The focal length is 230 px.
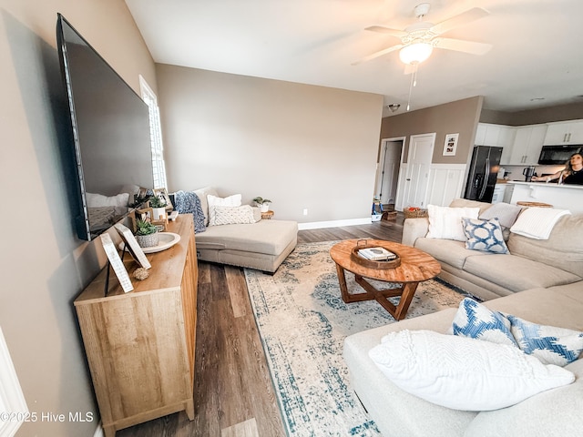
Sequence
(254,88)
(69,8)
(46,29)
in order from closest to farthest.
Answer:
(46,29) → (69,8) → (254,88)

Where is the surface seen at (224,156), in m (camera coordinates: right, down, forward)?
(-1.10, -1.03, 3.86)

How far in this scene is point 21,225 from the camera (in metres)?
0.74

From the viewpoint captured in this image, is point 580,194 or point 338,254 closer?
point 338,254

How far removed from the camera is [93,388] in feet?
3.63

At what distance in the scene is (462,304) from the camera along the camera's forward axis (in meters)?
0.97

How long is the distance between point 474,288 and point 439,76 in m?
3.10

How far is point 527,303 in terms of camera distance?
1.53m

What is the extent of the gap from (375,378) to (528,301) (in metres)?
1.38

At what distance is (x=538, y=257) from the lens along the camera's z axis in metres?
2.20

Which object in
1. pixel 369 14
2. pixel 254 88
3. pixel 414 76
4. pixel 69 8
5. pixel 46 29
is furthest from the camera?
pixel 254 88

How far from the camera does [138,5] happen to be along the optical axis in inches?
81.5

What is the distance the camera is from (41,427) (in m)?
0.74

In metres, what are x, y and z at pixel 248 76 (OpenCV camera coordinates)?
(-0.69, -2.27, 3.75)

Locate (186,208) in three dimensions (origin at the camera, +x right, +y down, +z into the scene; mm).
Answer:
(-1262, -115, 2811)

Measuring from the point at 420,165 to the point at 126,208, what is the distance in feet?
20.0

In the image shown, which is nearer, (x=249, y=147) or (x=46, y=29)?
(x=46, y=29)

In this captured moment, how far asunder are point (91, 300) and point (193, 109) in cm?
337

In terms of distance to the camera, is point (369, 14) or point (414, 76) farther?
point (414, 76)

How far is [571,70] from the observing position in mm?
3154

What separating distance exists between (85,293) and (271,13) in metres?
2.54

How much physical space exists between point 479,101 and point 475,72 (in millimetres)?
1455

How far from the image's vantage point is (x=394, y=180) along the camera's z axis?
7328 mm
